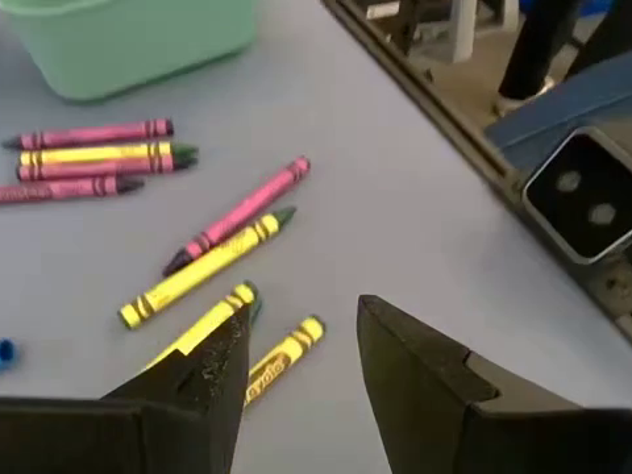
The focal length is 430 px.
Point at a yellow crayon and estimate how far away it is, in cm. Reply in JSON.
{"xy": [265, 228], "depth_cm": 19.1}
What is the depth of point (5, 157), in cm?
22.8
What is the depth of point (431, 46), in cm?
104.8
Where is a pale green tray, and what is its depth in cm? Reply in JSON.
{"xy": [107, 45], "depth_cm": 22.7}
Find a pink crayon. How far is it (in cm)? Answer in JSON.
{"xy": [291, 175], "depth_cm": 21.1}
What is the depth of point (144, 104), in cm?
25.4
